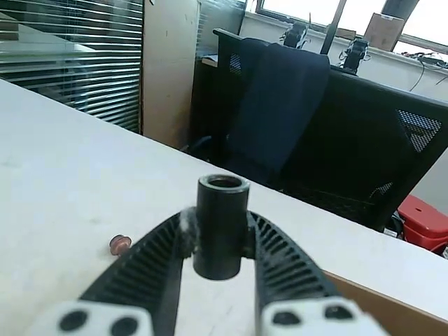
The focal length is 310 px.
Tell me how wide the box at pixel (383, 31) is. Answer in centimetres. 24.5 centimetres.
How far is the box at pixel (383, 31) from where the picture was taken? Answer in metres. 2.485 metres.
